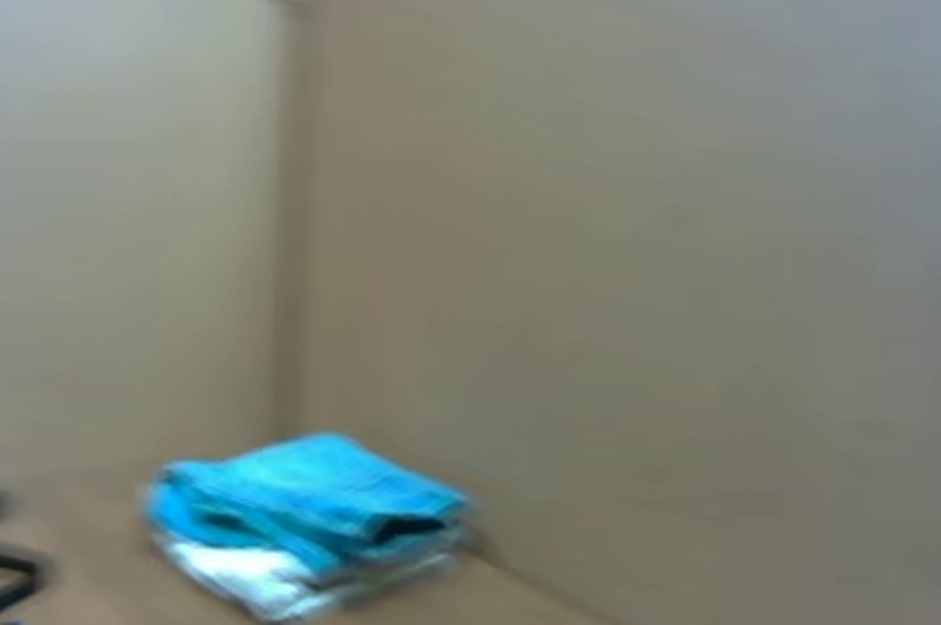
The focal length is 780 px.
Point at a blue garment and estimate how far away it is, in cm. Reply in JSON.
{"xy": [311, 497], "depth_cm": 76.0}
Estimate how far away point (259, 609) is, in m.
0.677
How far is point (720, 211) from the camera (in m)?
0.644
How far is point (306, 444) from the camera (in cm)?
95.0
